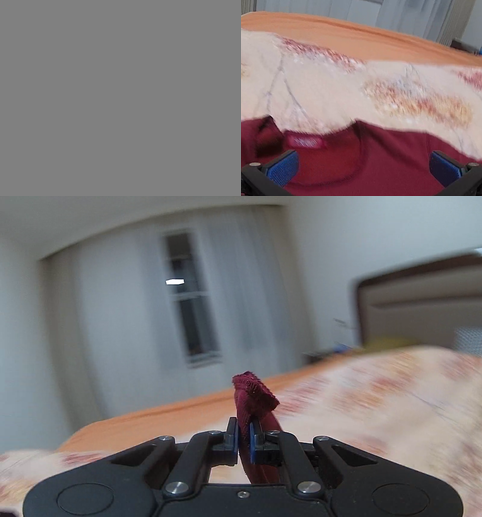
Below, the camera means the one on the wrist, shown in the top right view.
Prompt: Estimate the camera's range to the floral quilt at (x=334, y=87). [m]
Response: 0.381 m.

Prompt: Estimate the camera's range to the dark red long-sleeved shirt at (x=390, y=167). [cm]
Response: 27.7 cm.

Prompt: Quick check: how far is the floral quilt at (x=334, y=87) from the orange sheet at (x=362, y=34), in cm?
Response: 77.1 cm.

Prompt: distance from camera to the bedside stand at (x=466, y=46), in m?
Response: 2.018 m.

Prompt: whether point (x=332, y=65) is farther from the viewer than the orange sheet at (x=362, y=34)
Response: Nope.

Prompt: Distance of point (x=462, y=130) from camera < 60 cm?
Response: Yep.

